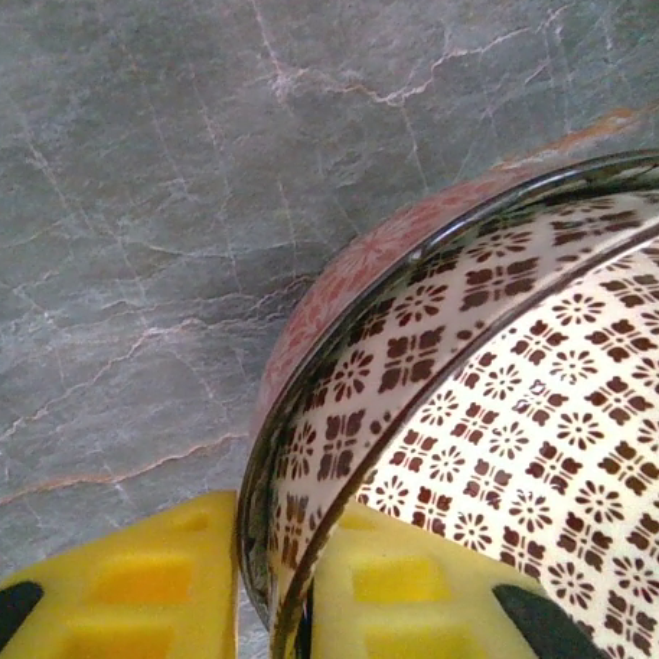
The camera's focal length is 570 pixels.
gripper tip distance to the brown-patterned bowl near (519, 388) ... 78 millimetres
